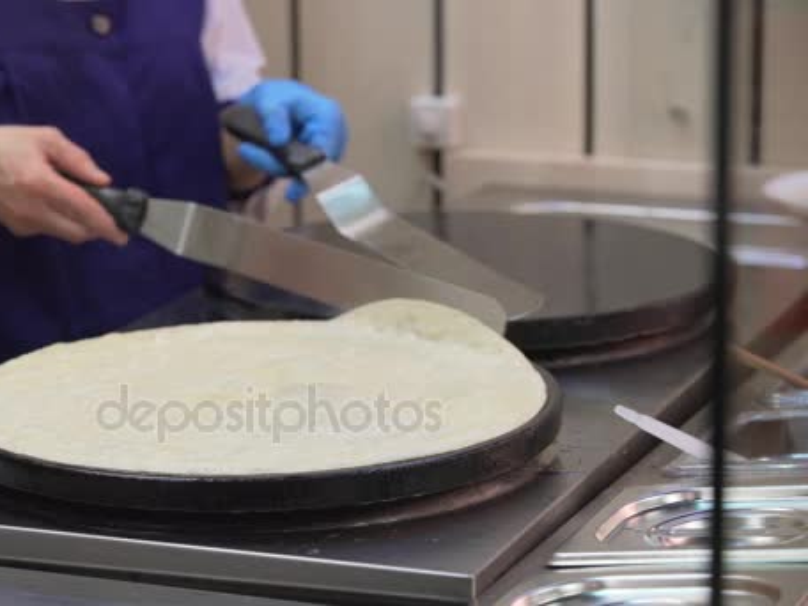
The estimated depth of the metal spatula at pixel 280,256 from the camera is 1.788 m.
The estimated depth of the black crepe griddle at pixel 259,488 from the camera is 1.427 m.
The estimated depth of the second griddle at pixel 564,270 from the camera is 1.868 m.
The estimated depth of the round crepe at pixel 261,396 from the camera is 1.564 m.
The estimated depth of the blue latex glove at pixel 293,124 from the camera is 2.105 m.
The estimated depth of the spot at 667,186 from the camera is 2.431 m.
